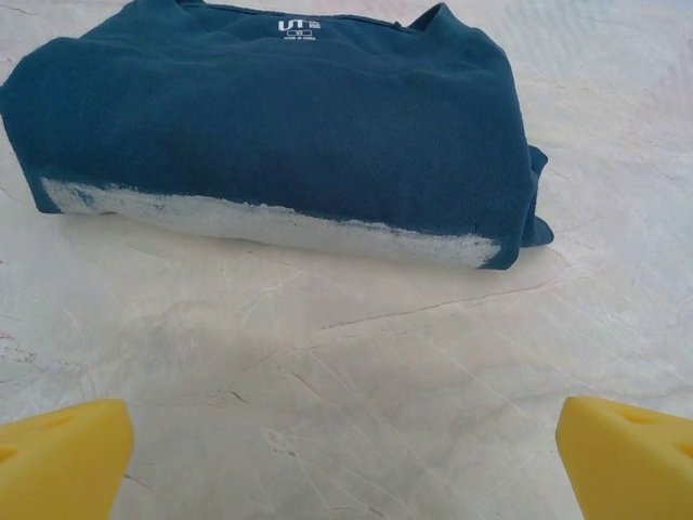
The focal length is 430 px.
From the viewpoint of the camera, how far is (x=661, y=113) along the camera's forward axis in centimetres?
26.7

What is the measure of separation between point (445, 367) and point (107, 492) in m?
0.115

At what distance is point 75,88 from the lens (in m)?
0.154

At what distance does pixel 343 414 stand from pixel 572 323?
0.337ft

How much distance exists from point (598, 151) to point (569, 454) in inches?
8.20

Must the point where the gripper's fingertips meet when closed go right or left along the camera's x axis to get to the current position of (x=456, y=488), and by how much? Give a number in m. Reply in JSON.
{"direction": "right", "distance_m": 0.037}

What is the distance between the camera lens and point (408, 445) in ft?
0.471

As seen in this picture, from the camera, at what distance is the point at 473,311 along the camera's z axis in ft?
0.575

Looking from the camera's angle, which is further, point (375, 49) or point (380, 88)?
point (375, 49)

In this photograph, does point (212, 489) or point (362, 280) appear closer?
point (212, 489)

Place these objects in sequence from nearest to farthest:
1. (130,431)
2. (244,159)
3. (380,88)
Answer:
(130,431), (244,159), (380,88)

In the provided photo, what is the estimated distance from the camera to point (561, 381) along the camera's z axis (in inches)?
6.32

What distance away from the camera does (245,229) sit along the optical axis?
174 mm

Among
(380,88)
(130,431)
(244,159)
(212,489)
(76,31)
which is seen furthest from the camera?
(76,31)

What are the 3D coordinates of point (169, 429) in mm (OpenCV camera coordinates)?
(-57, 56, 141)

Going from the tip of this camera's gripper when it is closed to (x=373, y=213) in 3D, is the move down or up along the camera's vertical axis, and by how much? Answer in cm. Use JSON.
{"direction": "up", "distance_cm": 5.3}

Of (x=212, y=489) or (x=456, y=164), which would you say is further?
(x=456, y=164)

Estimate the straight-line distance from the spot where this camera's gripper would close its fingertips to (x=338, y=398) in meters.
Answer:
0.060

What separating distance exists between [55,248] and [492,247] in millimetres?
182

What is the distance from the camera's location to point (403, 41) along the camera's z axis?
0.755ft

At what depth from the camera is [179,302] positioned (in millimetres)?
168

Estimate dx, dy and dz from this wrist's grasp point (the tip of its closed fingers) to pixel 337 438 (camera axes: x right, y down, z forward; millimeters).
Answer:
(-2, 25, 51)

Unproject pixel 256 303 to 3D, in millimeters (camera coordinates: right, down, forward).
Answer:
(-34, 17, 170)

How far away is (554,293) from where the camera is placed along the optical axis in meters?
0.184

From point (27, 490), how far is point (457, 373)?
13.2cm

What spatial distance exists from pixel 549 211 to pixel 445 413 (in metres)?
0.120

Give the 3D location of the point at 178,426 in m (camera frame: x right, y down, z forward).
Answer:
(-0.054, 0.055, 0.142)
